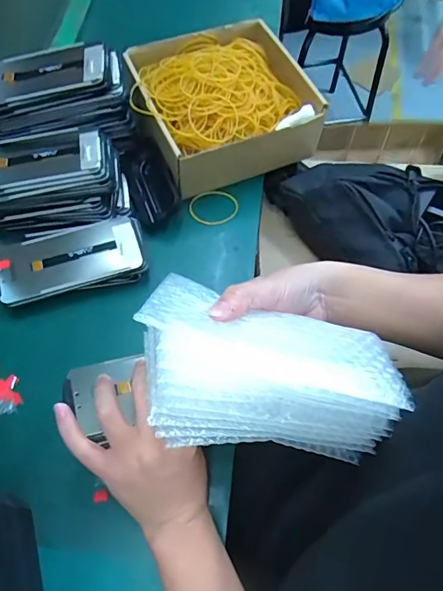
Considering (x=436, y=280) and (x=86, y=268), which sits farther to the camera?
(x=86, y=268)

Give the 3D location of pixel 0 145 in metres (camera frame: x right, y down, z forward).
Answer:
(-0.264, -0.176, 0.526)

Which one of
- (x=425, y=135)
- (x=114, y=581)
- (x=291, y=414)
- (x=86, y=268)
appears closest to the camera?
(x=291, y=414)

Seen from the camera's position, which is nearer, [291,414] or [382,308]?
[291,414]

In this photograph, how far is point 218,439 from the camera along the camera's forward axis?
0.29 m

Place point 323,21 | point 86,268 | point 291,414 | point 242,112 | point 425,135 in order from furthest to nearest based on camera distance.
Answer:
point 323,21, point 425,135, point 242,112, point 86,268, point 291,414

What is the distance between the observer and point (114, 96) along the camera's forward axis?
1.680 feet

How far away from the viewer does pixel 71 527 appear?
14.32 inches

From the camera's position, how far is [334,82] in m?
1.88

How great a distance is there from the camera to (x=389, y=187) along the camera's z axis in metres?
0.54

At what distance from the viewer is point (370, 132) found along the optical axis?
118.1 cm

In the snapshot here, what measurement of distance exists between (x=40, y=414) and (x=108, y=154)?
0.30m

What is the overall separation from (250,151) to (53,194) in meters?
0.23

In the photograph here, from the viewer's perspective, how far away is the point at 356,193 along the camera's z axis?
0.53 metres

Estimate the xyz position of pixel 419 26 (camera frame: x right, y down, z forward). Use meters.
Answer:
(0.857, -1.155, 2.100)

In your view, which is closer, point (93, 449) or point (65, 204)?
point (93, 449)

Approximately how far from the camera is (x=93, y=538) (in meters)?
0.36

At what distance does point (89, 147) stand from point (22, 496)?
37.3 cm

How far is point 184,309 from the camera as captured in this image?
0.31m

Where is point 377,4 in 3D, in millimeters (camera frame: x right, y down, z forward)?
(401, -748, 1254)

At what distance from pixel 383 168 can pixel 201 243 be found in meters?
0.24

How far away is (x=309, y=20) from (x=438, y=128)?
48.4cm

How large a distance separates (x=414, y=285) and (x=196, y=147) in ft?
0.93
